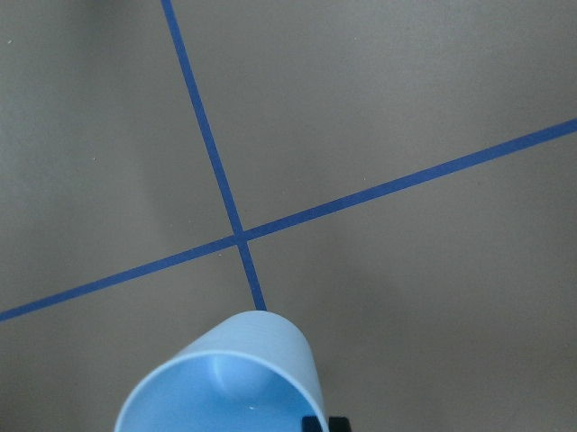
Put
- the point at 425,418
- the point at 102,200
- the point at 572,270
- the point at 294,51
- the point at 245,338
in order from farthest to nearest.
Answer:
the point at 102,200 > the point at 294,51 > the point at 425,418 > the point at 572,270 > the point at 245,338

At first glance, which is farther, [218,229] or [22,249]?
[22,249]

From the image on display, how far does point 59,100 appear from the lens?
458mm

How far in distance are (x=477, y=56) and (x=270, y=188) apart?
0.213 metres

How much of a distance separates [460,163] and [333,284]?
152mm

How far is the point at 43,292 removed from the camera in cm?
45.8

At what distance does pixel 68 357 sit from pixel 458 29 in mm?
503

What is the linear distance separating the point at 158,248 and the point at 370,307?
0.218 meters

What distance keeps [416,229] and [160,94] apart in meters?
0.285

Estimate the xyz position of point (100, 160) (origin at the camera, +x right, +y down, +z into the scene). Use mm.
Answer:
(-201, -58, 443)

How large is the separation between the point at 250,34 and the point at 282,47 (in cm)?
3.6

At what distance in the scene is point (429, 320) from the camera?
356 mm

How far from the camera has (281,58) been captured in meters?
0.395

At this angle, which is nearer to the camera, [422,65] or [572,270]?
[572,270]

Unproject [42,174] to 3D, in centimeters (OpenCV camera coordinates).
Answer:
(-27.3, -4.5, 46.2)

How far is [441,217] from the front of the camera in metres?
0.356

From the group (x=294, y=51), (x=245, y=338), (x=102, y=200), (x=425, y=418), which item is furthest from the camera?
(x=102, y=200)

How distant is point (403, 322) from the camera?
1.185 ft

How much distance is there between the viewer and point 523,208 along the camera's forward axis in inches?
13.36

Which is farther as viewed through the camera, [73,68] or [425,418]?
[73,68]

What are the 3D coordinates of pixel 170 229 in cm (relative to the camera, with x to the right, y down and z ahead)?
(-11.9, 1.5, 42.0)

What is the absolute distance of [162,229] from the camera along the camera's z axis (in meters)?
0.422

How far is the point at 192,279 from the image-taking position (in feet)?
1.355
